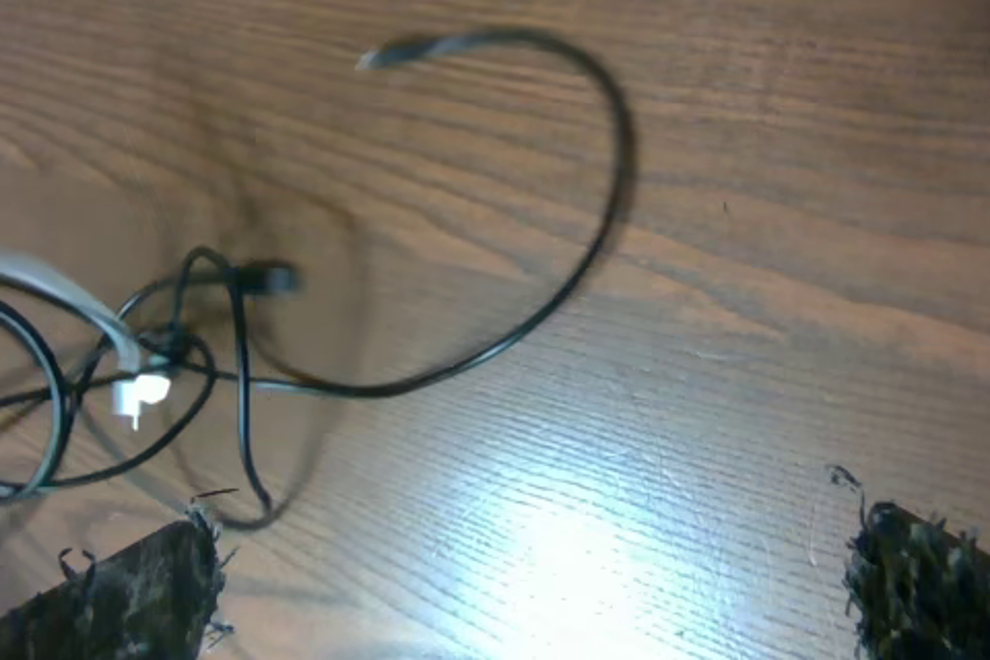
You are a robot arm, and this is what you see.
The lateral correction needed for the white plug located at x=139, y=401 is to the left.
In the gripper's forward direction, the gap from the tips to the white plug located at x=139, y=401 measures 10.7 inches.
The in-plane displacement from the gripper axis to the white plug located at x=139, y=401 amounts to 8.8 inches left and 5.0 inches down.
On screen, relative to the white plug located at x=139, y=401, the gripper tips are lower.
